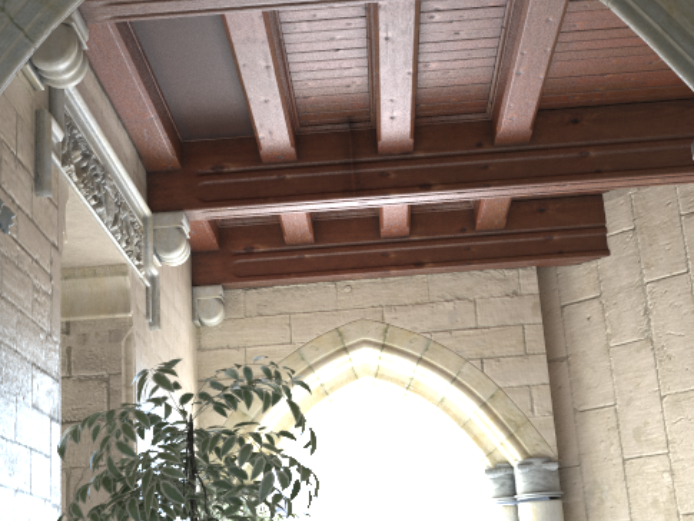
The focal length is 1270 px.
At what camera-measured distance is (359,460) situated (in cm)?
945

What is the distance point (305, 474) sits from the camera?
3171 mm

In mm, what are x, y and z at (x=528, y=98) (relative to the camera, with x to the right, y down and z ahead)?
(833, -745, 5784)

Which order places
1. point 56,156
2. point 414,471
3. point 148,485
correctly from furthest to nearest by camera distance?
point 414,471 → point 56,156 → point 148,485

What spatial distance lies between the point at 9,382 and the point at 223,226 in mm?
4154

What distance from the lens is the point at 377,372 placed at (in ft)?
25.9

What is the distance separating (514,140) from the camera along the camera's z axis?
20.7ft

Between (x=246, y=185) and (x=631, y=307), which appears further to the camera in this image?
(x=631, y=307)

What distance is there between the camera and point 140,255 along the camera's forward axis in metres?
5.96

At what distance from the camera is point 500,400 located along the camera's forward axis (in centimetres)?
766

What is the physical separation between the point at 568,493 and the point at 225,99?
11.1 feet

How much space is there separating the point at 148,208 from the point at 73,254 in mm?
630

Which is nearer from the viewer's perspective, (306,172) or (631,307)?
(306,172)

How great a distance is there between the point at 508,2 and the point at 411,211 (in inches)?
108

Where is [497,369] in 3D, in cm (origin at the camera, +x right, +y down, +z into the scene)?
(91, 66, 770)

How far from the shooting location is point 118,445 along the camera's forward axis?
3.07m

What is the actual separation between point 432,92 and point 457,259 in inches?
73.2

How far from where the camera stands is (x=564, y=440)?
7.80 m

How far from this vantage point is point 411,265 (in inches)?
305

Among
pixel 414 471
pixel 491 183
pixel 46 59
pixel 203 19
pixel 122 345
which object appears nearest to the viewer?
pixel 46 59

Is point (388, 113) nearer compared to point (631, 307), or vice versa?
point (388, 113)

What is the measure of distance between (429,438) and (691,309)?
9.16ft

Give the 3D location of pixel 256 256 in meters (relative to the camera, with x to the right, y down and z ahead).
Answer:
(-0.55, -0.02, 7.80)
